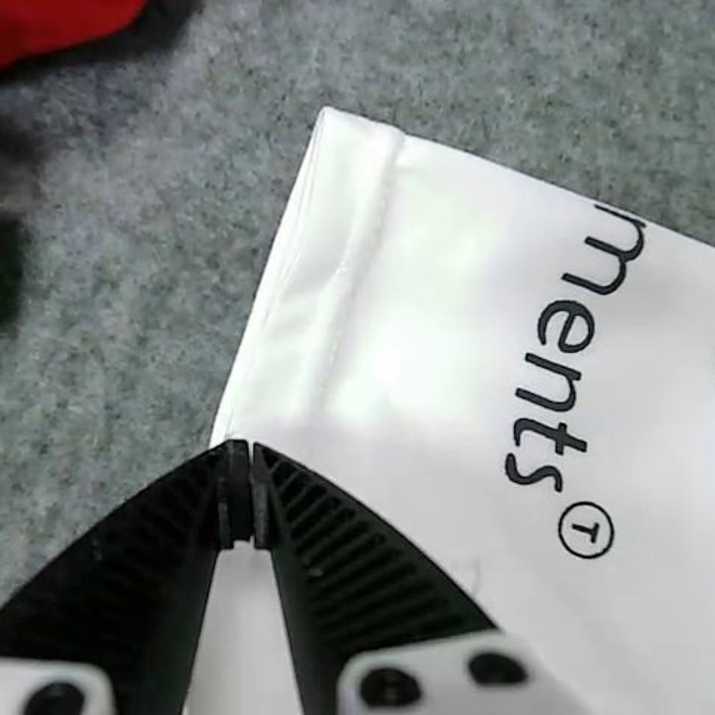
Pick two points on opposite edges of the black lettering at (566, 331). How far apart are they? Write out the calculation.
Actual span: about 1.1 cm
Edge pixels: (566, 301), (566, 352)
Apparent span = 352 - 301 = 51 px
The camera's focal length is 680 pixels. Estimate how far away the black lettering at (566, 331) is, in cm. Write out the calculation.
Depth = focal length * actual span / apparent span = 680 * 1.1 / 51 = 14.7 cm
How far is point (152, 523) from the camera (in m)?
0.104
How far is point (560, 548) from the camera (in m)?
0.138
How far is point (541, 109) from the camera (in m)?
0.158
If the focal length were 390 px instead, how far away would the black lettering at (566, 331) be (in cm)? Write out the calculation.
Depth = focal length * actual span / apparent span = 390 * 1.1 / 51 = 8.4 cm
